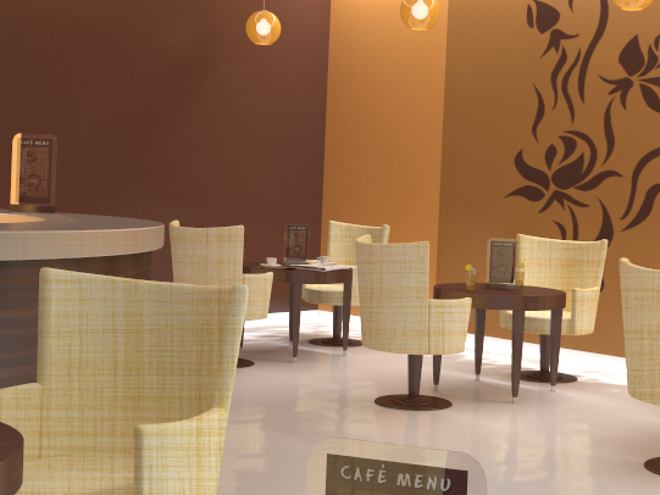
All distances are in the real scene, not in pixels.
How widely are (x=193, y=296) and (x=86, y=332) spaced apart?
36 centimetres

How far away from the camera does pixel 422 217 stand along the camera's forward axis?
966 centimetres

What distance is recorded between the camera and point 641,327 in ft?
16.4

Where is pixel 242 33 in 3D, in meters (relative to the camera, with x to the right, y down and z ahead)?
(-0.79, -1.93, 9.78)

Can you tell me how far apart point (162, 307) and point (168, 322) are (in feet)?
0.16

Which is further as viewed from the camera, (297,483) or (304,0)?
(304,0)

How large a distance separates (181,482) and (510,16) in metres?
6.84

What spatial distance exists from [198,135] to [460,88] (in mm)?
2321

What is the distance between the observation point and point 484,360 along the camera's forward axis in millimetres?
8461

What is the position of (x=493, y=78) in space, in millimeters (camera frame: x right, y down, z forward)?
(1384, -1432, 9057)

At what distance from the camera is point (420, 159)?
9.68 m

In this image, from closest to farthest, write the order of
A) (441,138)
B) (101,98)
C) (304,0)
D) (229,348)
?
(229,348), (101,98), (441,138), (304,0)

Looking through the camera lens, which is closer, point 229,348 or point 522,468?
point 229,348

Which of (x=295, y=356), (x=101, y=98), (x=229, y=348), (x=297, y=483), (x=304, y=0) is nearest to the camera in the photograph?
(x=229, y=348)

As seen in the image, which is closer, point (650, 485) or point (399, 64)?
point (650, 485)

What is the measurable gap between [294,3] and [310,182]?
1.71m

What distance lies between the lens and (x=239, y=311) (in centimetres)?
303

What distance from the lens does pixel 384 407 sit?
6487 mm

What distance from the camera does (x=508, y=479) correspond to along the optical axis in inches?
194

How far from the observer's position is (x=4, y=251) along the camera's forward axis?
3.78 metres

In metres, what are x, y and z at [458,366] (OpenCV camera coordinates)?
(0.96, 0.89, 8.12)

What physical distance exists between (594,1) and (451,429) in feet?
13.2

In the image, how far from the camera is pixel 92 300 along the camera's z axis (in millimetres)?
3382
